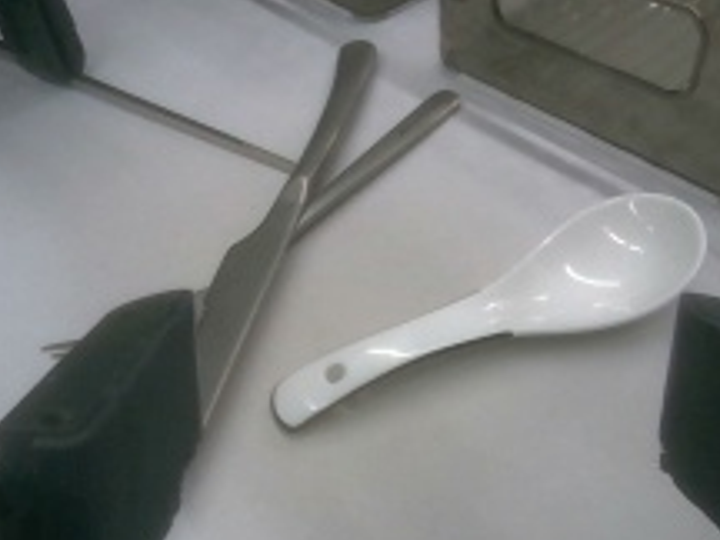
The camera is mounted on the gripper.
Prompt: Which is the closer of the two, the spot at pixel x=518, y=511 or the spot at pixel x=405, y=218?
(A) the spot at pixel x=405, y=218
(B) the spot at pixel x=518, y=511
Response: B

Prompt: Please tell me the depth of the spot at pixel x=545, y=228 as seen from the camera.
(A) 14.2 cm
(B) 24.9 cm
Response: B

Prompt: Please tell me the depth of the spot at pixel x=658, y=105 as seen from the camera.
(A) 24.7 cm
(B) 44.7 cm
Response: A

